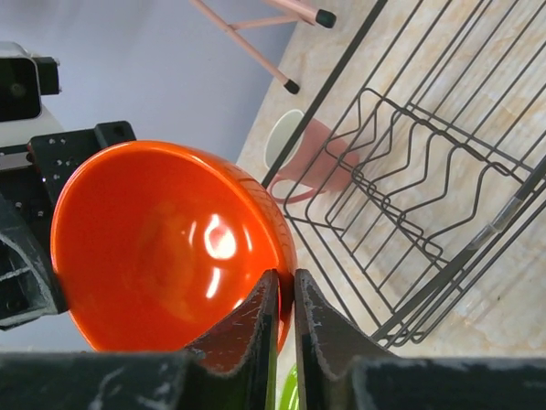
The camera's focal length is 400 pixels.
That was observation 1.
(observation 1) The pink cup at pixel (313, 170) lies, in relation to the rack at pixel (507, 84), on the left side of it in the image.
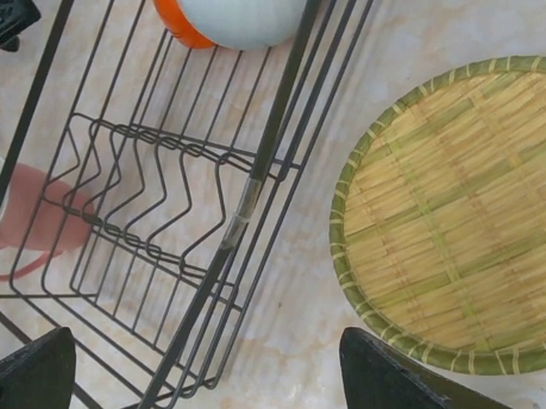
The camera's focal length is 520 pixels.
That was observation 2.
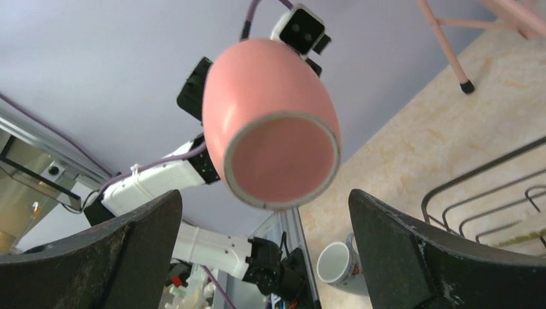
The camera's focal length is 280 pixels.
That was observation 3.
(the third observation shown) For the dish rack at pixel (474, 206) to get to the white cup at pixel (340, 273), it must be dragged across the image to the left.
